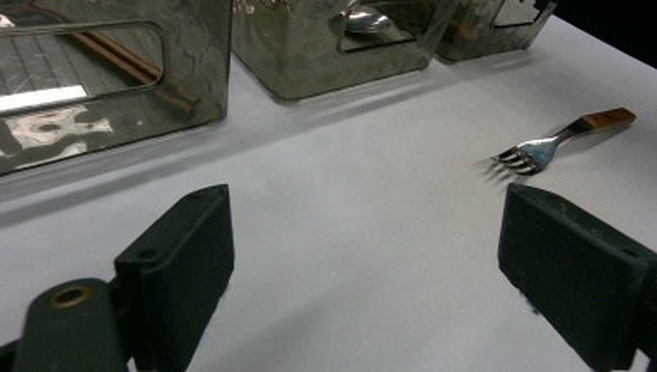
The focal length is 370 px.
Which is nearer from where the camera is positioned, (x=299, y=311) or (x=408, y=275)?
(x=299, y=311)

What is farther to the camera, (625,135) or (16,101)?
(625,135)

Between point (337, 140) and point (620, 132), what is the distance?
10.39 inches

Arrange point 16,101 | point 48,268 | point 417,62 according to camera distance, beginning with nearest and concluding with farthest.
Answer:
point 48,268, point 16,101, point 417,62

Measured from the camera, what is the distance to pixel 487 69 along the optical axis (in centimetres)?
33.6

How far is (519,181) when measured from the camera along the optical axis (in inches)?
9.09

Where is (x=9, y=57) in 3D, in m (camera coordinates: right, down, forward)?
(-0.171, -0.069, 0.201)

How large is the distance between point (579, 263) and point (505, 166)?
0.179 m

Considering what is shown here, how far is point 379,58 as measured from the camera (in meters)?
0.252

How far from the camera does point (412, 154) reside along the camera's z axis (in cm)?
22.6

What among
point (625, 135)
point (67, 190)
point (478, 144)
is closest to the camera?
point (67, 190)

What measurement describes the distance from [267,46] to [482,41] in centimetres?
21.0

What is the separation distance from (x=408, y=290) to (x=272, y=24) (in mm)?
155

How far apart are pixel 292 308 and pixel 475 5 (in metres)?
0.268

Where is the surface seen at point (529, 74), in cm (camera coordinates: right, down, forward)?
(19.5, -10.8, 35.0)

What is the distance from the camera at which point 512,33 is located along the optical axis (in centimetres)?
34.5

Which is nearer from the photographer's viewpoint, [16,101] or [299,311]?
[299,311]

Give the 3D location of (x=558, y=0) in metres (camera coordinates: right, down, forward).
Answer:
(0.227, -0.182, 0.352)

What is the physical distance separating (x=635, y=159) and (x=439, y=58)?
176mm

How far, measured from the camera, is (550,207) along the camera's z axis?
0.083 m

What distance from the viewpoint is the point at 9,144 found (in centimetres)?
14.4

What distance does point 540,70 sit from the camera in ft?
1.189

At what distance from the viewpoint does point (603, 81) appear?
1.255 ft
